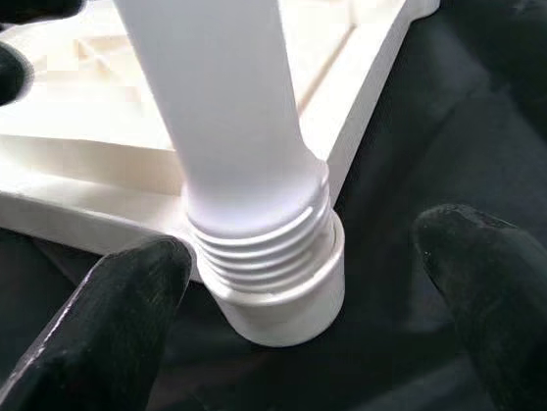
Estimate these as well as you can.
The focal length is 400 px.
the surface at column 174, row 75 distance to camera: 7.1 cm
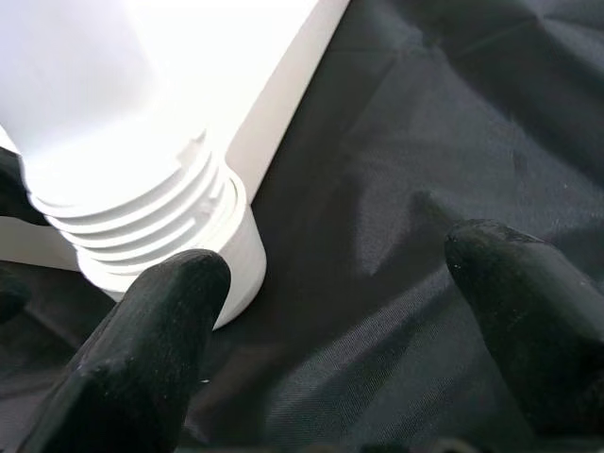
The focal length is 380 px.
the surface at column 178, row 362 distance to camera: 7.0 cm
